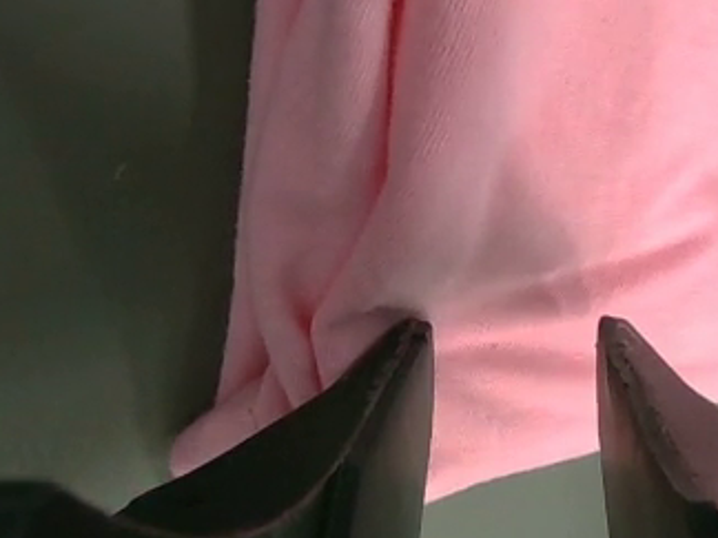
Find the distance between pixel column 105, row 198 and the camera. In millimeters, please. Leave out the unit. 112
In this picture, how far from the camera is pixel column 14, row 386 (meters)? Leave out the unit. 0.119
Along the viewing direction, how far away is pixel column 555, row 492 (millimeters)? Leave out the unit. 245
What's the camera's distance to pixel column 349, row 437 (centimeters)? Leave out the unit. 9.5
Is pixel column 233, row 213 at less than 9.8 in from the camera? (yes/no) Yes
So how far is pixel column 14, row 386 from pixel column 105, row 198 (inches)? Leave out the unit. 1.1
